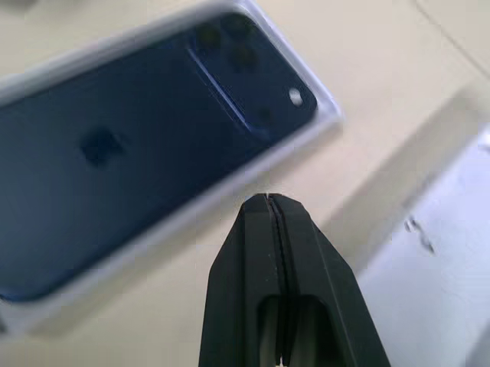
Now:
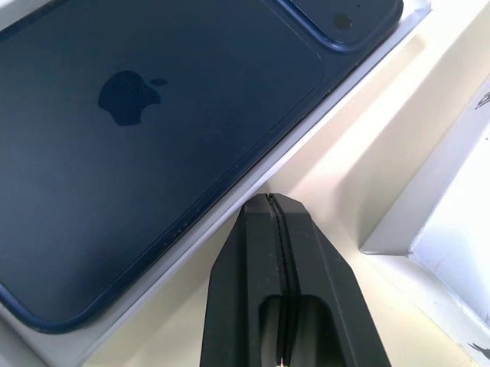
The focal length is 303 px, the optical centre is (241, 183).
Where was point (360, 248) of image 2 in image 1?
hidden
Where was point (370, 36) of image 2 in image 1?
[290, 126]
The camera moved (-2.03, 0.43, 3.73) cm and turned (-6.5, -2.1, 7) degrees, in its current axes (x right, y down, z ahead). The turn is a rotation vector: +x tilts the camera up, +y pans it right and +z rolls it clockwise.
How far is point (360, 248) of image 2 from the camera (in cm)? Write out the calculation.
Match in image 1: hidden, so can't triangulate
Depth by eye ~ 10.8 cm
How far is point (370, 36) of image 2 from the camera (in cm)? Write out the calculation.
Match in image 1: (290, 126)
Lens distortion: small
With the camera's turn undone = (290, 126) rotated by (6.5, 2.1, -7) degrees = (293, 83)
Shift in x = 293 - 370 = -77 px
Pixels from centre = 293 - 241 = 52 px
Depth = (focal length * move right - pixels from centre * move ahead) / shift = (303 * (-2.03) - 52 * 3.73) / (-77) = (-615.09 - 193.96) / (-77) = -809.05 / (-77) = 10.5 cm
